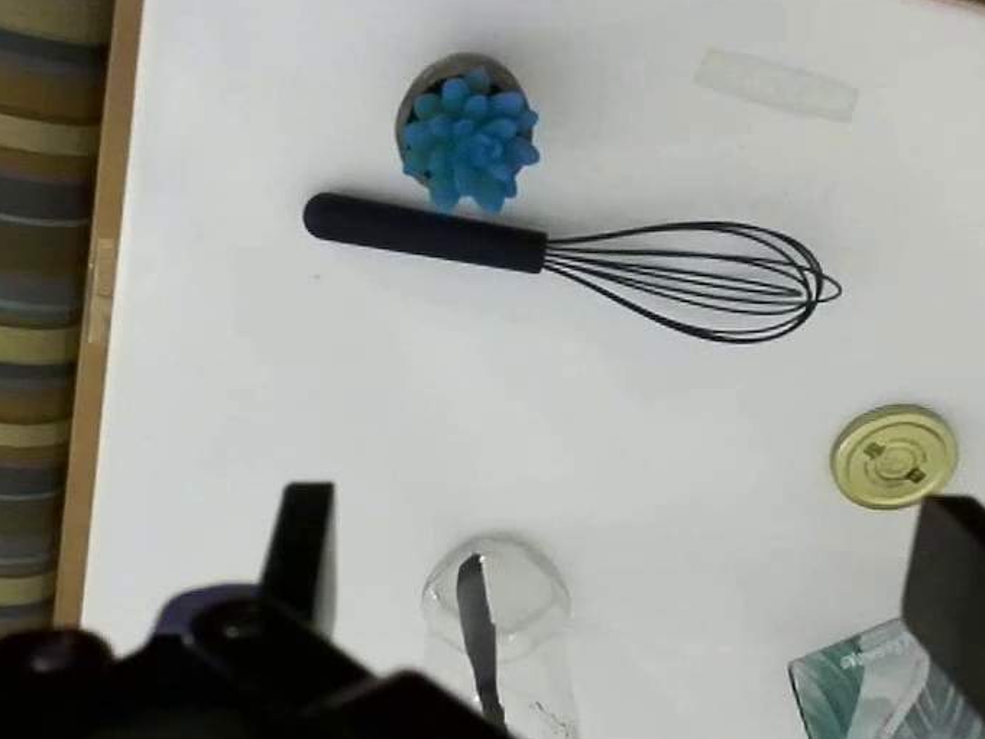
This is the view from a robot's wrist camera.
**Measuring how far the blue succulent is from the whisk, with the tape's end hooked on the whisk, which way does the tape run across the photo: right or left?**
Left

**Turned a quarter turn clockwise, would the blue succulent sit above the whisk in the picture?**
Yes

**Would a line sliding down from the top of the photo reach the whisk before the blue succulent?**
No

